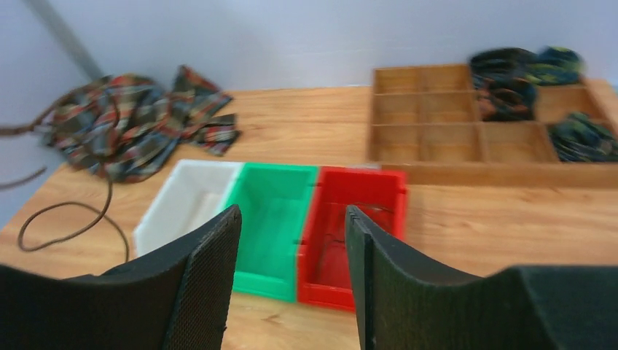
<question>Euclidean distance, fingertips → the red plastic bin at [367, 189]? I need it in cm. Just the number.</question>
<answer>31.3</answer>
<question>How far off are the gripper fingertips from the white plastic bin at [192, 197]? I need it in cm. Just the number.</question>
<answer>44.1</answer>
<question>Is the green plastic bin at [271, 193] less than 25cm from the gripper's fingertips?</question>
<answer>no</answer>
